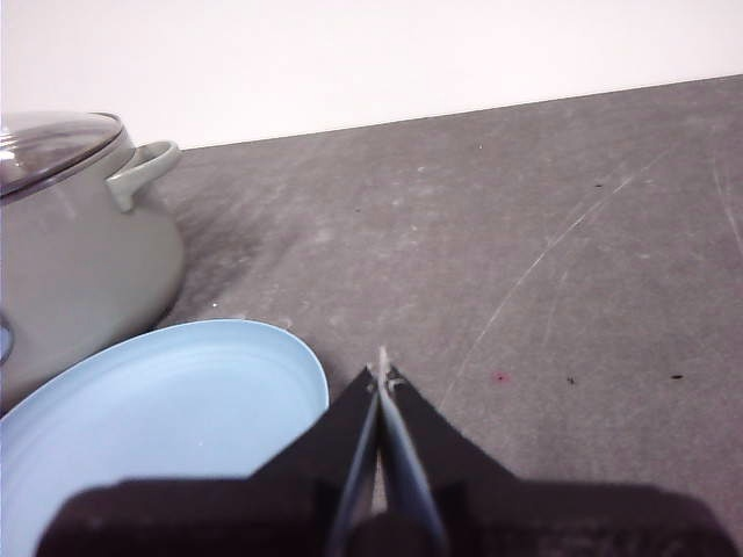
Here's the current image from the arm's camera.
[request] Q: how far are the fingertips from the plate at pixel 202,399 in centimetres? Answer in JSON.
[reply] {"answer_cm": 21.9}
